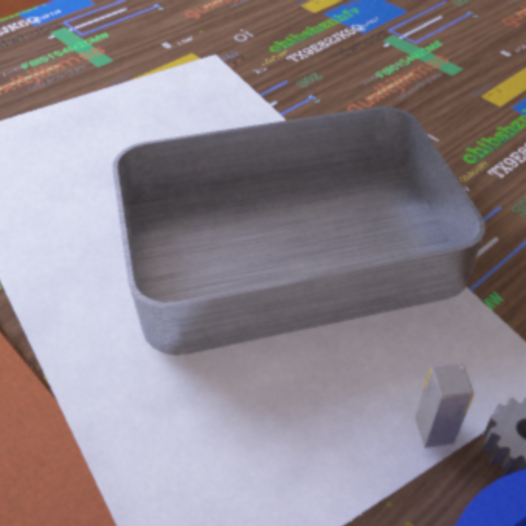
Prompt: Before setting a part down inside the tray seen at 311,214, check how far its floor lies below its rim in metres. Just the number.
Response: 0.042

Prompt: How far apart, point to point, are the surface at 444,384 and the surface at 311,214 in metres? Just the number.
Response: 0.192

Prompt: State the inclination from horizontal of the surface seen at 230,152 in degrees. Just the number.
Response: 90

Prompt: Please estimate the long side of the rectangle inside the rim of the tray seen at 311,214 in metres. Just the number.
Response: 0.213

